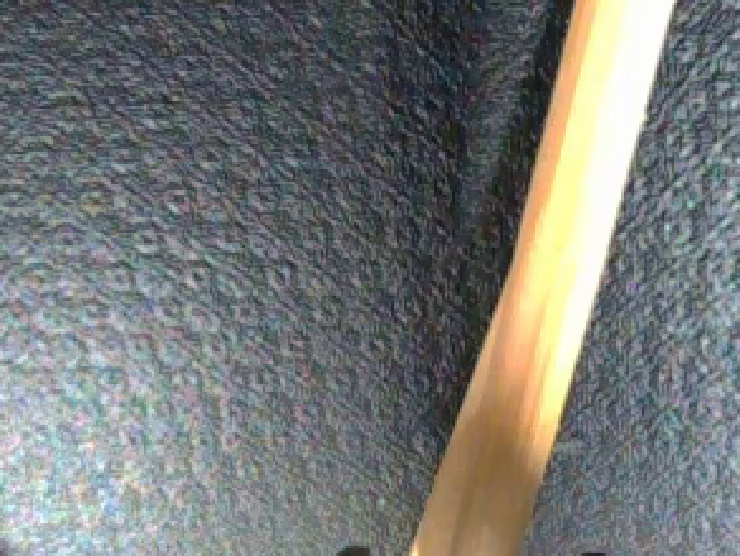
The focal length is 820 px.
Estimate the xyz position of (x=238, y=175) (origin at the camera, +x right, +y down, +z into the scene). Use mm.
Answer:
(-14, -11, 90)

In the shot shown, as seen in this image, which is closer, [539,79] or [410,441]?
[539,79]

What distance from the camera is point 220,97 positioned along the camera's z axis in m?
0.09

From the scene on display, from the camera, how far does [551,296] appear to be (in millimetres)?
86

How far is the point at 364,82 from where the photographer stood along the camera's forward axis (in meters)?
0.08

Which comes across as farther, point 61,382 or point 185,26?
point 61,382

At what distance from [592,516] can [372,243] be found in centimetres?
4.6

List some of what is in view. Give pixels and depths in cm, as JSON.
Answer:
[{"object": "chopsticks", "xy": [551, 294], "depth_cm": 8.6}]

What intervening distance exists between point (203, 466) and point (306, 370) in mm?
21

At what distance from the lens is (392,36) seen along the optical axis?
0.266 ft

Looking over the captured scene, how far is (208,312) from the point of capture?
0.324 feet

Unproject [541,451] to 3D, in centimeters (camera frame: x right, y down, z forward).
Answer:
(2.0, 2.0, 9.4)

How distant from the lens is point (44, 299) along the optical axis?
10.2 cm

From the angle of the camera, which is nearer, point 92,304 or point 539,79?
point 539,79

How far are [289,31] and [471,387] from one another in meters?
0.04

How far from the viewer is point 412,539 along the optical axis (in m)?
0.11

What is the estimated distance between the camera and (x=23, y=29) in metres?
0.09
